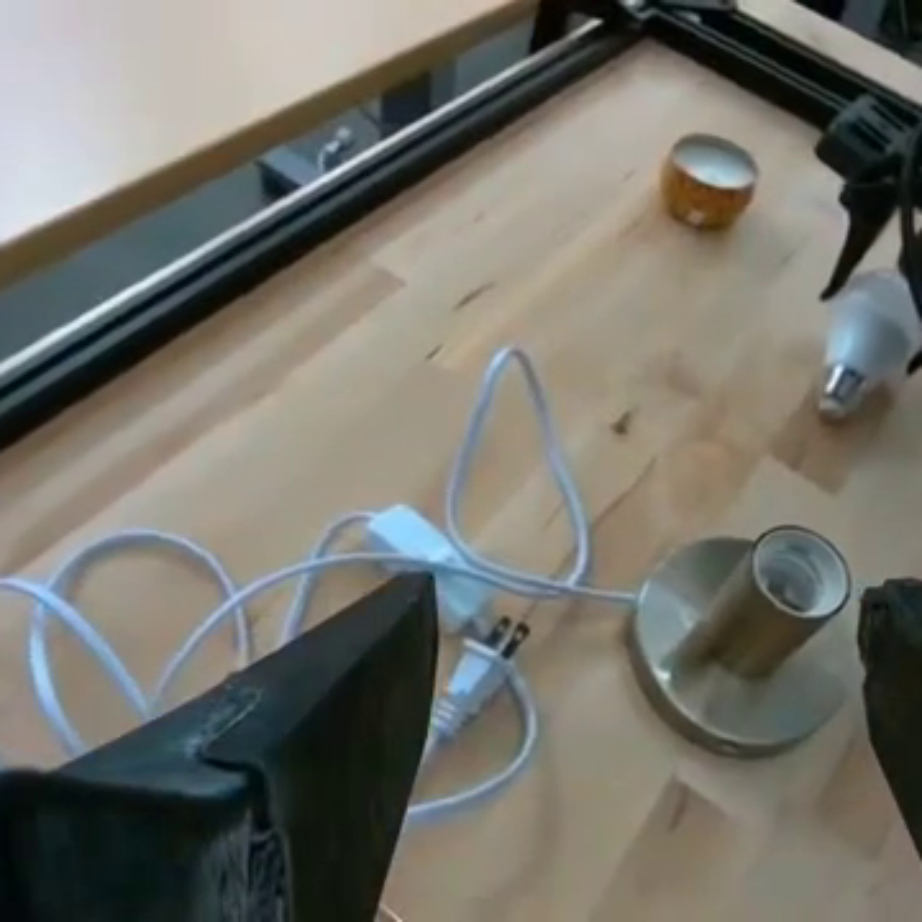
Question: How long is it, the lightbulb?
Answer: Roughly 80 mm at its longest.

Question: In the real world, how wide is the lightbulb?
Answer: The lightbulb: about 52 mm.

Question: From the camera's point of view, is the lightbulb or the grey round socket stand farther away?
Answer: My answer is the lightbulb.

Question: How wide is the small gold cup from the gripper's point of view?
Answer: 58 mm, roughly.

